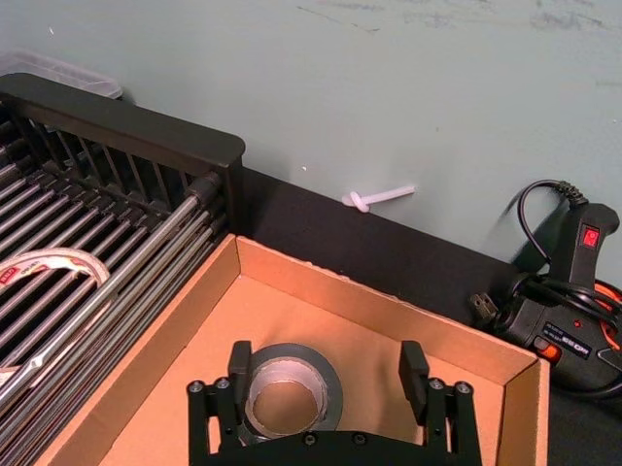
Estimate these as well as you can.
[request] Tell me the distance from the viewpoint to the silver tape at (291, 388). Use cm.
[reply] 22.9 centimetres
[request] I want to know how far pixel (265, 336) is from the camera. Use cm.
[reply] 25.3 centimetres
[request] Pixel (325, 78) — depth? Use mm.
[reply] 278 millimetres
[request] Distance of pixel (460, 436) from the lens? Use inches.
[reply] 5.5 inches
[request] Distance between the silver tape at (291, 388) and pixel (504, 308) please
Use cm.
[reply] 14.0 centimetres
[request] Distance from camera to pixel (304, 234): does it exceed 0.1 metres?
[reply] yes
